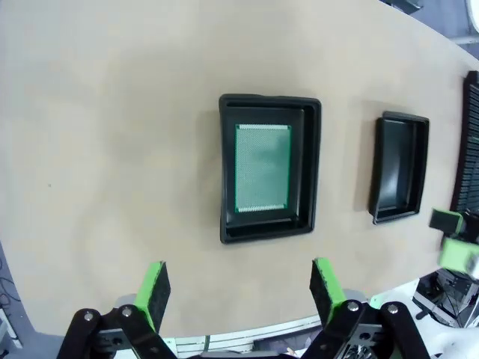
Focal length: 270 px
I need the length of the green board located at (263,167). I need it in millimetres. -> Somewhere around 122 millimetres.
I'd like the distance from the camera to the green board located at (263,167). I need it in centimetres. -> It's roughly 37.0 centimetres from the lens.
